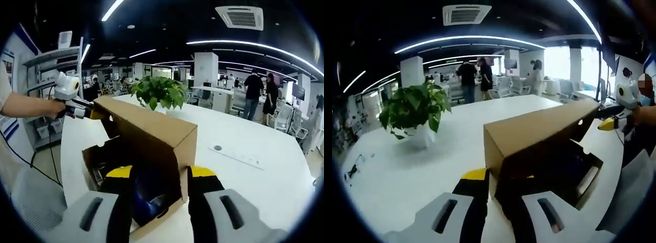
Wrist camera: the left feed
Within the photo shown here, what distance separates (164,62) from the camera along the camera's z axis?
18.149ft

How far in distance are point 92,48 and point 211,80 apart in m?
5.793

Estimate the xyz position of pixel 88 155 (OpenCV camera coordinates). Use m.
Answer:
(-0.239, 0.112, 0.293)

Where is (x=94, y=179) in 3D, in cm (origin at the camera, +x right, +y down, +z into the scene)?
(-19.5, 17.2, 24.5)

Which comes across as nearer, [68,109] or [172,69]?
[68,109]

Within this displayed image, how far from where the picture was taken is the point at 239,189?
0.762ft

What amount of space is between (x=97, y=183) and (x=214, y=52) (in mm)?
6078

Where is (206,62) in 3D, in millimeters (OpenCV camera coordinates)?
(2170, -2865, 4509)

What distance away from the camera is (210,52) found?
4203 mm

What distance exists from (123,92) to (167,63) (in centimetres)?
295.6

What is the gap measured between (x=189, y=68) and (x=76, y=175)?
624.3 centimetres

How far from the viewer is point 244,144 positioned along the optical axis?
0.446m

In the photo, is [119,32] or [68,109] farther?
[119,32]

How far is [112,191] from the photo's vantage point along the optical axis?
62 millimetres

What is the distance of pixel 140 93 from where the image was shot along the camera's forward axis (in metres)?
0.657

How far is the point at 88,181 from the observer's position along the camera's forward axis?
10.41 inches

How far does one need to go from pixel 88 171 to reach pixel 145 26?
3.799 metres

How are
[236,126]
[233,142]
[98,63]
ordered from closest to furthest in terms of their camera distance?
[233,142], [236,126], [98,63]

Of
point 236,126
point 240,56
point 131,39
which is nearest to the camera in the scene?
point 236,126

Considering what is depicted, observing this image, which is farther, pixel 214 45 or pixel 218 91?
pixel 214 45

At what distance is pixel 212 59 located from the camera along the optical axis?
4.276m

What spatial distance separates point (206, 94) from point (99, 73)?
232.78 inches

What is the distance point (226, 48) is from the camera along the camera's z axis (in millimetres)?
3461
